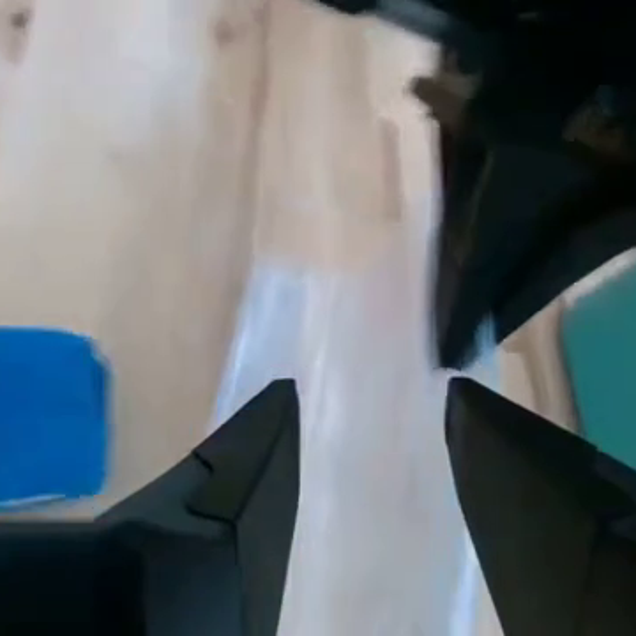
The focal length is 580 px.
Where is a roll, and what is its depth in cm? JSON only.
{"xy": [16, 416], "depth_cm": 17.3}
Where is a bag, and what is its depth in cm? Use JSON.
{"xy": [329, 355], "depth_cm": 30.7}
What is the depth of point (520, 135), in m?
0.121
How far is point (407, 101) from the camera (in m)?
0.433
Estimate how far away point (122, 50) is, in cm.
30.8
